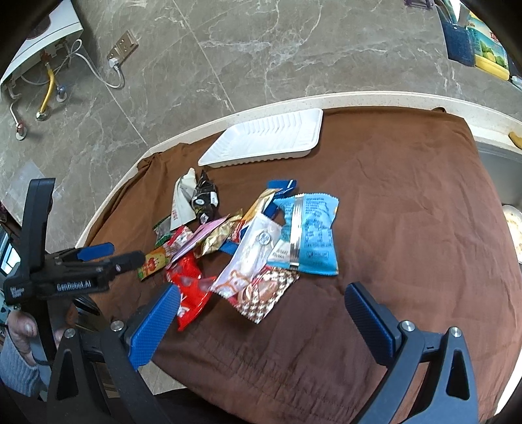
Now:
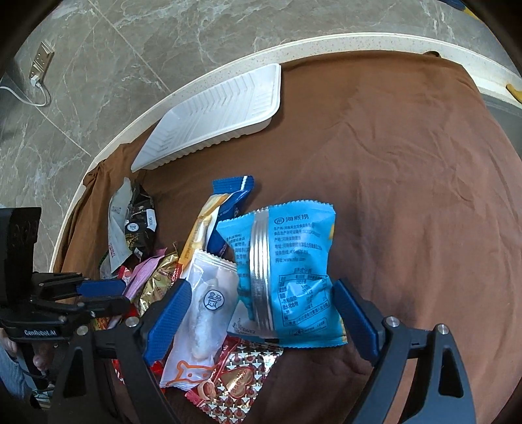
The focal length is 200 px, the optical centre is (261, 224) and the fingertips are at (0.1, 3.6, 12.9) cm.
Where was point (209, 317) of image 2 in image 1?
[258, 248]
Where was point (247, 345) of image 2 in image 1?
[277, 270]
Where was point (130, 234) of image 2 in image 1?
[198, 205]
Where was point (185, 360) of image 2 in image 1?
[237, 270]
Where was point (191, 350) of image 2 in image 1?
[241, 266]
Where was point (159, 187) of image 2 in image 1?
[221, 180]
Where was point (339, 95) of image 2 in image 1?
[358, 139]
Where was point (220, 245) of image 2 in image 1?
[273, 211]
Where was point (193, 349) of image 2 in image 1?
[243, 265]
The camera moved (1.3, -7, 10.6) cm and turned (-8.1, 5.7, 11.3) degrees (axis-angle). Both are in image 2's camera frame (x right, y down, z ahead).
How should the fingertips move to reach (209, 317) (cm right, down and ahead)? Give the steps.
Match in image 1: (258, 248)
Lens distortion: too large to triangulate
Depth by eye ≈ 12.7 cm
Right of the camera ≈ -3.7 cm
Down from the camera ≈ 6.6 cm
Offset = (right, down, depth) - fingertips = (-3.7, 6.6, 12.7) - (0.1, 3.6, 12.9) = (-3.8, 3.0, -0.2) cm
Between the fingers? no
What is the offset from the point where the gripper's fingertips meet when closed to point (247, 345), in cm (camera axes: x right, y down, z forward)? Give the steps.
Match in image 1: (277, 270)
Lens distortion: too large to triangulate
Depth by eye ≈ 12.4 cm
Right of the camera ≈ -1.0 cm
Down from the camera ≈ 8.7 cm
Offset = (right, down, depth) - fingertips = (-1.0, 8.7, 12.4) - (0.1, 3.6, 12.9) = (-1.1, 5.1, -0.5) cm
Between the fingers? no
